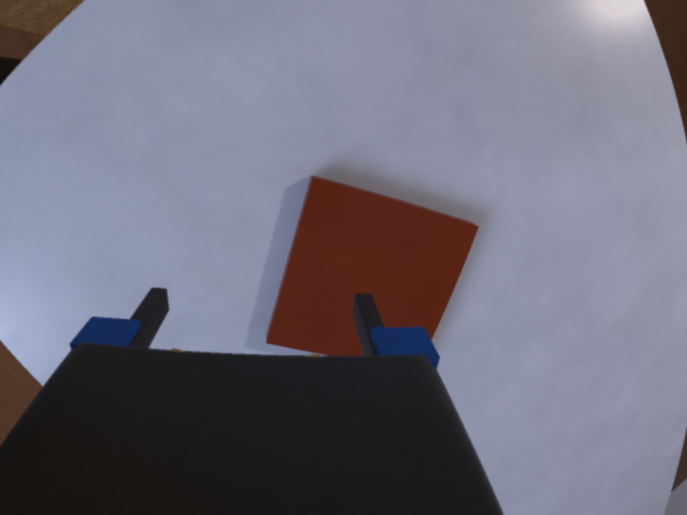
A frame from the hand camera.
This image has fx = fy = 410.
The spot at (x=269, y=335) lies roughly 9.0 centimetres from the fingertips.
The tile seen at (x=368, y=260) lies roughly 9.1 centimetres from the fingertips.
The spot at (x=356, y=206) lies roughly 8.7 centimetres from the fingertips.
The spot at (x=661, y=357) lies roughly 42.2 centimetres from the fingertips.
